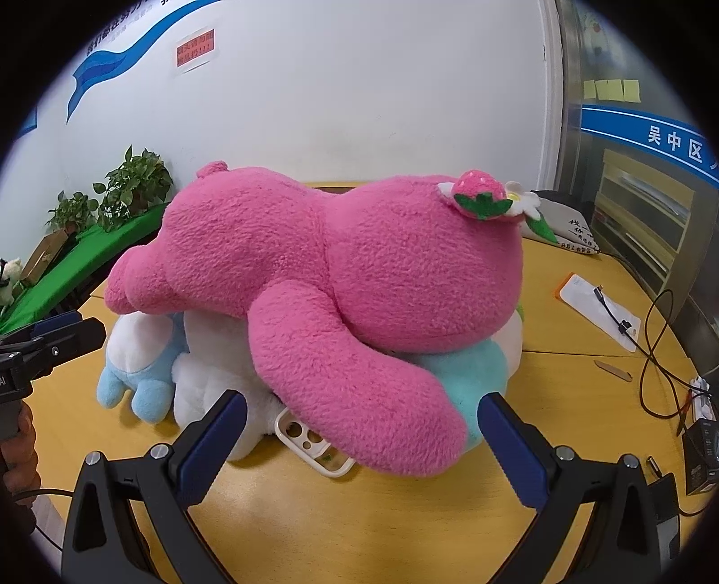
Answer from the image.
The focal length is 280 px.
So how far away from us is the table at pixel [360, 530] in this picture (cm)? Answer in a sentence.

From the lens, the table at pixel [360, 530] is about 16.9cm away.

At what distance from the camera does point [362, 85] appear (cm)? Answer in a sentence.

The camera is separated from point [362, 85] by 72.6cm.

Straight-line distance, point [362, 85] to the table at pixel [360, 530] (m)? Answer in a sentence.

Point [362, 85] and the table at pixel [360, 530] are 1.108m apart.

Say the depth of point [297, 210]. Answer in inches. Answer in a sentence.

The camera is separated from point [297, 210] by 6.0in.

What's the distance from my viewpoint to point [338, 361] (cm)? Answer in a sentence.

Seen from the camera, point [338, 361] lies at a depth of 12.9cm.

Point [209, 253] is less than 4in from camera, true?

No.

